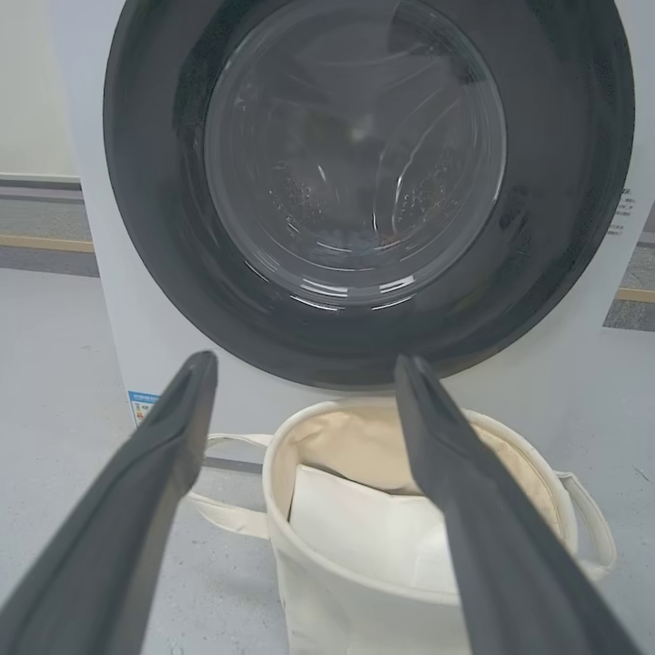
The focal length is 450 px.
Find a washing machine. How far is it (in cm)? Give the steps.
Position in the image: (373, 165)
Edge pixels: (90, 223), (642, 223)
Apparent span = 642 - 90 = 552 px
Actual span ~ 59.9 cm
Distance = focal length * actual span / apparent span = 450 * 59.9 / 552 = 48.8 cm
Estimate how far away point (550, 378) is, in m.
0.54
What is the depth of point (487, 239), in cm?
45.0
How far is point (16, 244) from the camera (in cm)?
135.7
